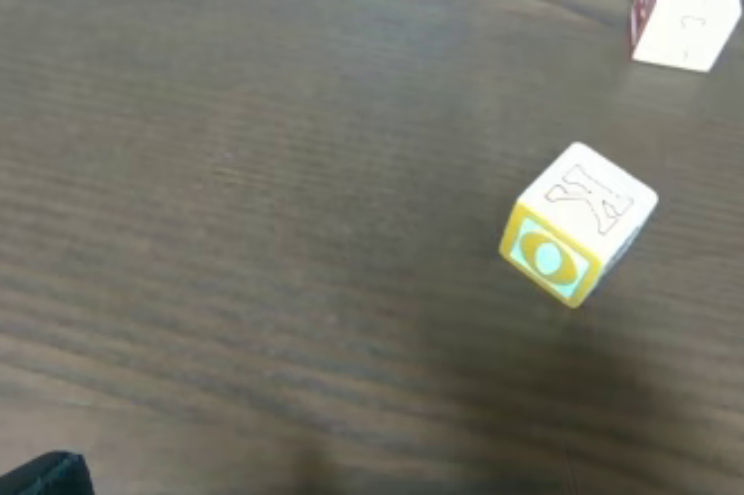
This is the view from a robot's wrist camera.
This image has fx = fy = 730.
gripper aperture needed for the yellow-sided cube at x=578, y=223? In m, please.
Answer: 0.032
